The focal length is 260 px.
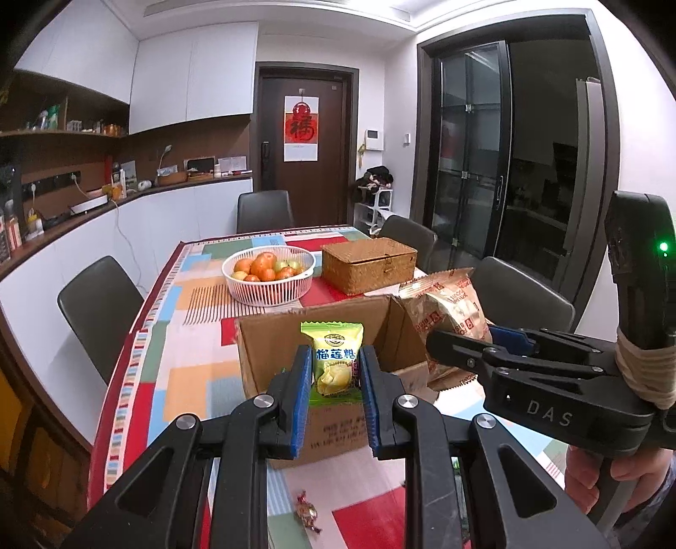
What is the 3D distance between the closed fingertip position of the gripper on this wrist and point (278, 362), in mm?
259

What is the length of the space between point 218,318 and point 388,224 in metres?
0.836

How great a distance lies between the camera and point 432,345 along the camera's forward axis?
14.5cm

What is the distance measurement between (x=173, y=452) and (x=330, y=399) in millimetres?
74

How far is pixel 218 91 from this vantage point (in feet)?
4.458

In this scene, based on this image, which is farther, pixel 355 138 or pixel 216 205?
pixel 355 138

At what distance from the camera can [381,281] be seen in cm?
71.5

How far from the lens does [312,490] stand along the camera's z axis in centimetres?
24.9

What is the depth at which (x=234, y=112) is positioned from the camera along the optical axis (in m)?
1.490

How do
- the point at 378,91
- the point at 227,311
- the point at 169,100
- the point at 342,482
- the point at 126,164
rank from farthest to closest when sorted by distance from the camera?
the point at 378,91, the point at 126,164, the point at 169,100, the point at 227,311, the point at 342,482

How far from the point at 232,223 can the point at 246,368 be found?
186.8 cm

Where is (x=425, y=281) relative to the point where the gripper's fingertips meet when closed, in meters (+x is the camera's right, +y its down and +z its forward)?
(0.058, -0.039, 0.028)

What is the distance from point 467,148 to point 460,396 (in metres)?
1.696

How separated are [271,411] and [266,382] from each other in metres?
0.326

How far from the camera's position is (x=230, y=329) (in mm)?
535

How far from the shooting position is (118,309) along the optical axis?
2.216 feet

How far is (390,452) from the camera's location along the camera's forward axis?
66mm

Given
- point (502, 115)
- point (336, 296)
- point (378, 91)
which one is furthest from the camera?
point (378, 91)

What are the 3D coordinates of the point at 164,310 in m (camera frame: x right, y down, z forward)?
(-0.446, 0.060, 0.571)

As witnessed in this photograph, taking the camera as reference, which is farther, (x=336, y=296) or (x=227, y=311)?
(x=336, y=296)

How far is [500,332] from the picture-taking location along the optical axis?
0.149 meters

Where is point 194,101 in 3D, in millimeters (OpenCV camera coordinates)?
(-1031, -1361, 1333)

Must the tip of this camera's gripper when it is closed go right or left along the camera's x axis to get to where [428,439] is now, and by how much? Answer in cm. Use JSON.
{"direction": "right", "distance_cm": 2.6}

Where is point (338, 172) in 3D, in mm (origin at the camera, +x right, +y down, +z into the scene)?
(32, -1170, 2467)

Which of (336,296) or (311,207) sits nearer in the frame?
(336,296)

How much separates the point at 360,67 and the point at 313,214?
1634mm

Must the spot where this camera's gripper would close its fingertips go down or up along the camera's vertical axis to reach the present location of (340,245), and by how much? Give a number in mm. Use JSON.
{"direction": "up", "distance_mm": 159}
